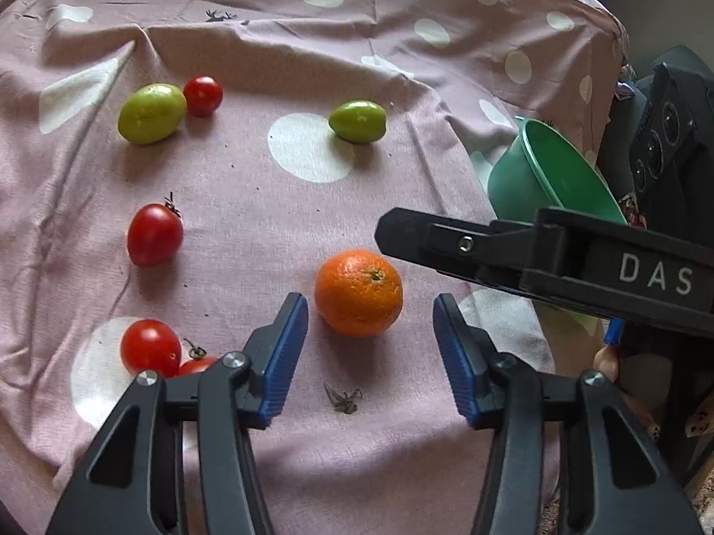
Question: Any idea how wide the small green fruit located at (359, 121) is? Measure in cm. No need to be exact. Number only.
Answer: 4

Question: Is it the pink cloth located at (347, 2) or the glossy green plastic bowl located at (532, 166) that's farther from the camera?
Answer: pink cloth

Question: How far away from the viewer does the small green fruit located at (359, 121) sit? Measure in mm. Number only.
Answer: 223

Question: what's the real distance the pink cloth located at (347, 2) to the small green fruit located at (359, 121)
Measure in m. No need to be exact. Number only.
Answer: 0.28

